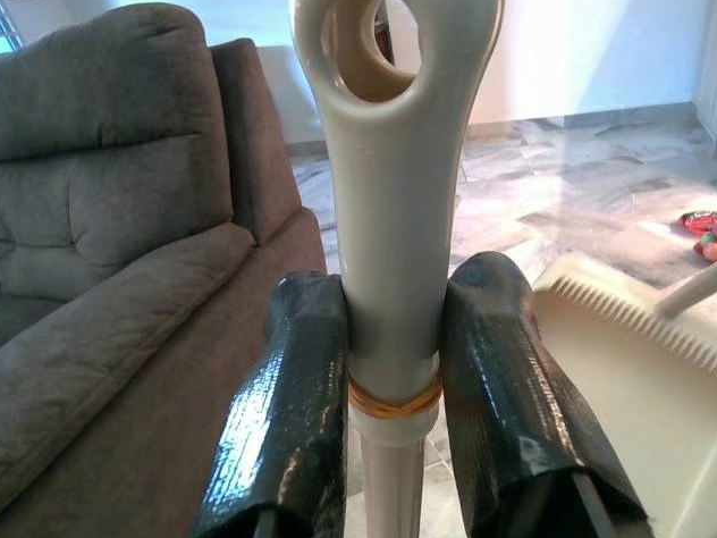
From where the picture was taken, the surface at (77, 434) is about 58 cm away.
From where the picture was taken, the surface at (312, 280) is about 9 cm away.
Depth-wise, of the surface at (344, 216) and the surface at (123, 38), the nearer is the surface at (344, 216).
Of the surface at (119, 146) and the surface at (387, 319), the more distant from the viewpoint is the surface at (119, 146).
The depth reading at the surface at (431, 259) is 8 cm.
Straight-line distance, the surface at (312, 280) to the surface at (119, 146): 90 cm.
